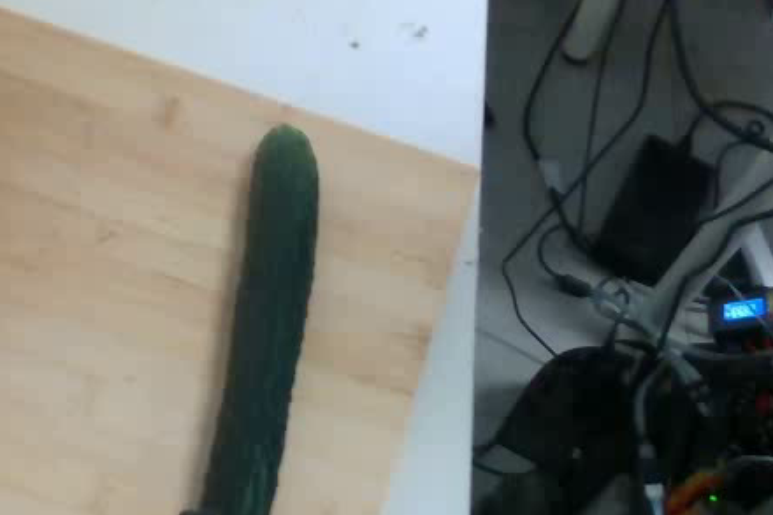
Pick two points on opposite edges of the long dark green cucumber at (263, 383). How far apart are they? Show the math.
Real size: about 3.5 cm
Edges: (226, 378), (292, 388)
Size in the image = sqrt((292 - 226)^2 + (388 - 378)^2) = 67 px
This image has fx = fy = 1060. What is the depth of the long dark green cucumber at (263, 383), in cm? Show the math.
Distance = focal length * real size / size in the image = 1060 * 3.5 / 67 = 55.4 cm
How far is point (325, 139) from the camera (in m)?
0.647
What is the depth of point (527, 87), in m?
1.918
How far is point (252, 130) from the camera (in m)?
0.640
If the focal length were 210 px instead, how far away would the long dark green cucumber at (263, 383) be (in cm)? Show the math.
Distance = focal length * real size / size in the image = 210 * 3.5 / 67 = 11.0 cm
